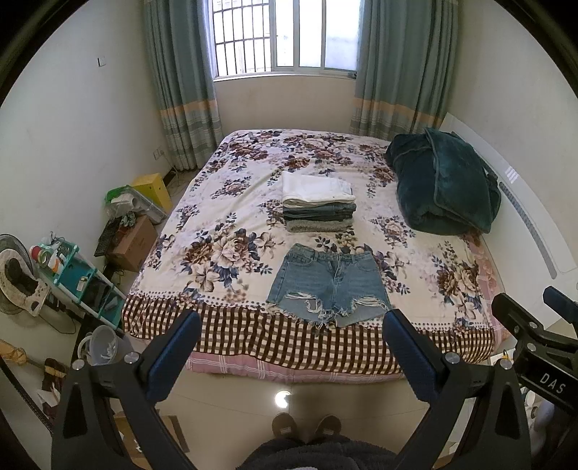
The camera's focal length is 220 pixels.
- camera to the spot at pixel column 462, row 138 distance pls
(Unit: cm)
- The spot at pixel column 462, row 138 sits about 123.3 centimeters away.
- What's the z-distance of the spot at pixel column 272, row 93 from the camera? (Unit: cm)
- Close to 175.2 centimeters.
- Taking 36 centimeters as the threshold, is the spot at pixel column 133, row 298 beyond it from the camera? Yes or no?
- yes
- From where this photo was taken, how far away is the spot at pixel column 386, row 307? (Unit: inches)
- About 31.1 inches.
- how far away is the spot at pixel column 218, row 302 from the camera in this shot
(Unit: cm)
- It's roughly 81.1 centimeters from the lens.
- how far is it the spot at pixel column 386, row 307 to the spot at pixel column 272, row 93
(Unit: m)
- It's about 2.019 meters.
